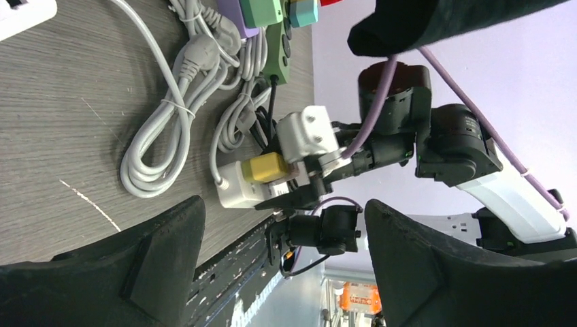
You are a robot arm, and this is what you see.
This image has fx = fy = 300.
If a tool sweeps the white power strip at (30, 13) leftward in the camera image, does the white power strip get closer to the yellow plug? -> no
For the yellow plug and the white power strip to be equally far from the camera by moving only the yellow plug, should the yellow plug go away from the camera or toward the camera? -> toward the camera
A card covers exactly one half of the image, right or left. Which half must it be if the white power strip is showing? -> right
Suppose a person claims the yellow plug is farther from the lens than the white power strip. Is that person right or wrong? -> right
